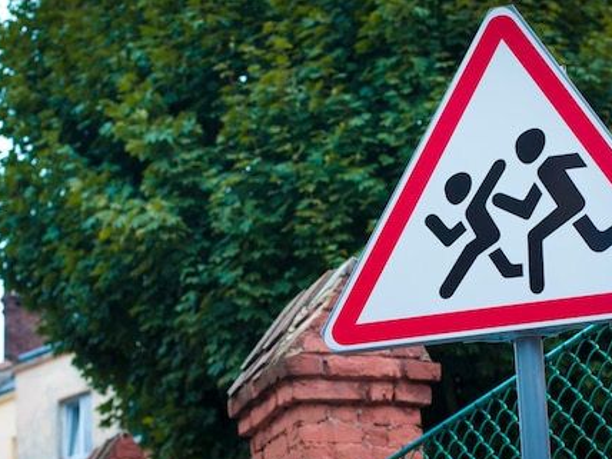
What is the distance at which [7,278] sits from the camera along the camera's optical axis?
14019 millimetres

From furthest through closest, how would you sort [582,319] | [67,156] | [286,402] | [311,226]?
[67,156] → [311,226] → [286,402] → [582,319]

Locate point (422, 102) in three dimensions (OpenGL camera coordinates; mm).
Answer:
(1030, 1125, -11170)

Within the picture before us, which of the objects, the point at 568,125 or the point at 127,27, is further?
the point at 127,27

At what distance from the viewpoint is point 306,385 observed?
4794 millimetres

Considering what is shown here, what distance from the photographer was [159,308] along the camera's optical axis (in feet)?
40.0

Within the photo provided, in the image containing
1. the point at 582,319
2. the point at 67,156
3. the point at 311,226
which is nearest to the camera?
the point at 582,319

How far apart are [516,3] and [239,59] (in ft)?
9.34

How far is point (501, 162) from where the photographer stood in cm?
244

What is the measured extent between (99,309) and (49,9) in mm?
3876

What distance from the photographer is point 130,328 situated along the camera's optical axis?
42.5 ft

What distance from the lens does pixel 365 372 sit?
4.86 metres

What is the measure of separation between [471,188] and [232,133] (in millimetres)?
9386

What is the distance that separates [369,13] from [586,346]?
3737mm

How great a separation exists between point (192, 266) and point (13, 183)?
272cm

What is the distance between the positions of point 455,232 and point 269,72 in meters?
9.15

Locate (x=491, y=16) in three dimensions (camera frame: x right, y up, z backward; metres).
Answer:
(0.38, 0.43, -2.56)

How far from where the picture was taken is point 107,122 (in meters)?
12.8

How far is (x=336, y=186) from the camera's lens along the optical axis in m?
11.0

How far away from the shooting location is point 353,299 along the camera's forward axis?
8.47 ft

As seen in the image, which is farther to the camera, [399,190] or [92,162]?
[92,162]

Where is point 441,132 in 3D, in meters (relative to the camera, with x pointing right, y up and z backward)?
(0.27, 0.19, -2.53)

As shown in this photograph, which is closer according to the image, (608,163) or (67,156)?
(608,163)
